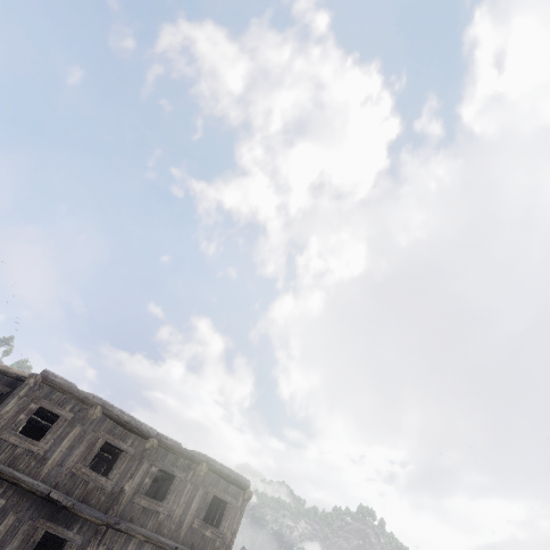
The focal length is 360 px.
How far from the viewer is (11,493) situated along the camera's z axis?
1076 centimetres

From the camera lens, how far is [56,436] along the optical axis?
12.0 meters

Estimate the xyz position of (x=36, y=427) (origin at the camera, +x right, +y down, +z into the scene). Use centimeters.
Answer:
(-1102, 738, 1753)

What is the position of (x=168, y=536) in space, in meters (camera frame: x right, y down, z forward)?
(-3.58, 9.11, 12.15)

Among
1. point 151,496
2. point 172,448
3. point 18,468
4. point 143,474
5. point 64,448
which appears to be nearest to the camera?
point 18,468

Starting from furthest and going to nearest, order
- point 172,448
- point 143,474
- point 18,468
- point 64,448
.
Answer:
point 172,448, point 143,474, point 64,448, point 18,468

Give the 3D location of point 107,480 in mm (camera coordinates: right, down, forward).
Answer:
(-5460, 6921, 12035)

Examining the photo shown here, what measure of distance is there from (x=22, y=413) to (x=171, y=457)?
5010 mm

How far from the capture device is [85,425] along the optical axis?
41.3ft

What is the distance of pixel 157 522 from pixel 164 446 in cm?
242

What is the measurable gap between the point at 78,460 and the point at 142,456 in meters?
1.97

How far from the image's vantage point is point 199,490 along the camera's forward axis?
13.3m

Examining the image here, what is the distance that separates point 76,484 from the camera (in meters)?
11.6

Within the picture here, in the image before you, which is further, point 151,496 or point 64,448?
point 151,496

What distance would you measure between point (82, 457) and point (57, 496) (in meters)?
1.41

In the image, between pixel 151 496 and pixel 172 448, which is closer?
pixel 172 448

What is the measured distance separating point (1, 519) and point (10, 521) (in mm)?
221

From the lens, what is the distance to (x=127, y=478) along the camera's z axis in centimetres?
1239

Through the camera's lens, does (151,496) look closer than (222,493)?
No

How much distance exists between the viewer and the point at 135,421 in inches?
529

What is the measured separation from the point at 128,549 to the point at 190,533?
2.04 m

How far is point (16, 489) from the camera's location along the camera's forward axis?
1086cm

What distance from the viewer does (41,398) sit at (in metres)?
12.2
